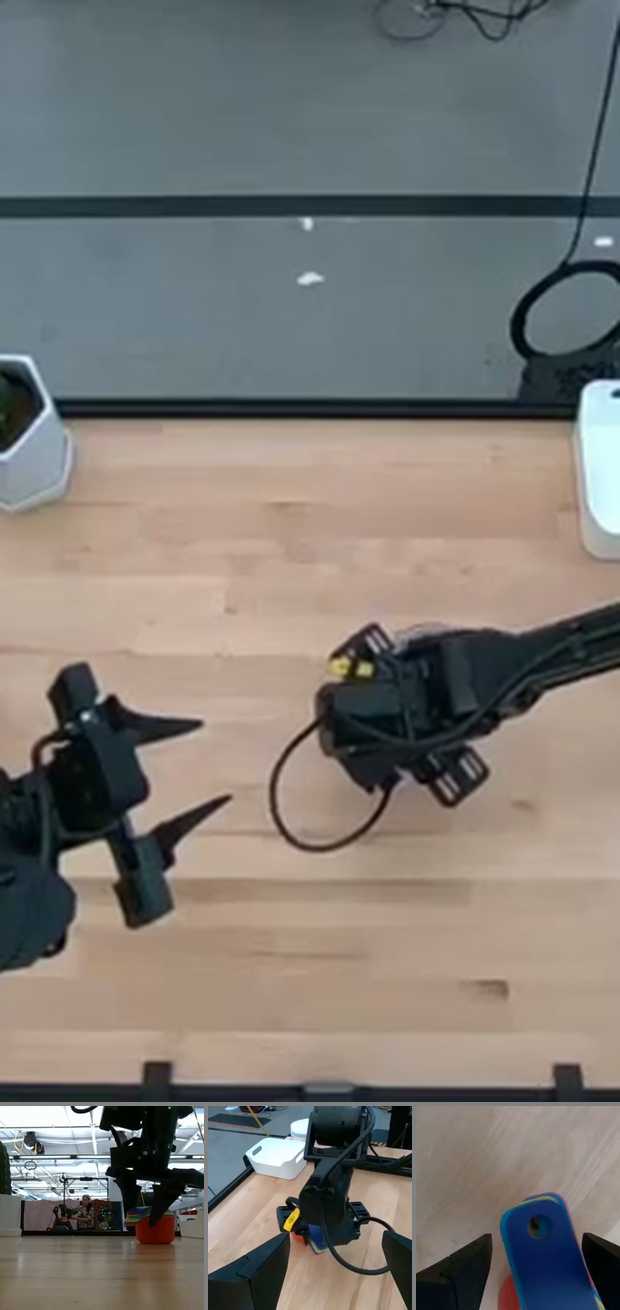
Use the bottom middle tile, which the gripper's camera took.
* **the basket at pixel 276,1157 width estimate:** 0.224 m
